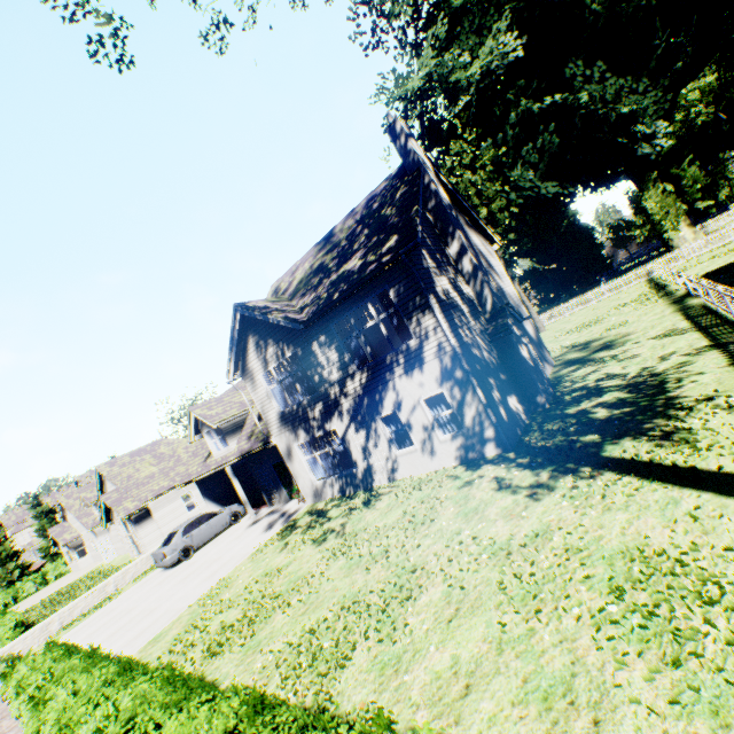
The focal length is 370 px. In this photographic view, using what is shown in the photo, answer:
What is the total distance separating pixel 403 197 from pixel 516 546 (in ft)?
38.2

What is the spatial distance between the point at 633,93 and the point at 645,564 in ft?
125

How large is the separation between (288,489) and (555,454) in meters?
14.5

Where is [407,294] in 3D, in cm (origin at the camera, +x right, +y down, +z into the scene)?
(129, -231, 1163)

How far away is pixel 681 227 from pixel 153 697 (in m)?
46.9

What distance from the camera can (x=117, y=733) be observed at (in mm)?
4348

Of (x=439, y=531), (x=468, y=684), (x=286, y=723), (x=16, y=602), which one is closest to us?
(x=286, y=723)

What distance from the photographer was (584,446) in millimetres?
9055

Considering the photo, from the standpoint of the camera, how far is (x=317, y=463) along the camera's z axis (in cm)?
1644

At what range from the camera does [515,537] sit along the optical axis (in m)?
7.02

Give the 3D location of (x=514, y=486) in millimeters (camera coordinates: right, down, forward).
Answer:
(3576, 2908, 8906)

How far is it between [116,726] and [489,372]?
36.8 ft

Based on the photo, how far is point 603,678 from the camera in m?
3.94

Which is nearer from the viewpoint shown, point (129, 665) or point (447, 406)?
point (129, 665)

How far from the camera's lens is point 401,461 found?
13.5m

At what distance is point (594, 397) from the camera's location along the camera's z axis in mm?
11852

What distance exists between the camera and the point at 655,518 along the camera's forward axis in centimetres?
570

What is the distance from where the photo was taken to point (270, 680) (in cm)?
664

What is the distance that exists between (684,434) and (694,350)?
5745 mm

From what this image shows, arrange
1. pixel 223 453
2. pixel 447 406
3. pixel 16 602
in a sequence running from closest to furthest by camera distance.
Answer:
1. pixel 447 406
2. pixel 223 453
3. pixel 16 602

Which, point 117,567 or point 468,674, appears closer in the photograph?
point 468,674

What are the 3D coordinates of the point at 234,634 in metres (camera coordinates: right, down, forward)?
(-3.21, 6.49, 8.90)

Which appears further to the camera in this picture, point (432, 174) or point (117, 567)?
point (117, 567)
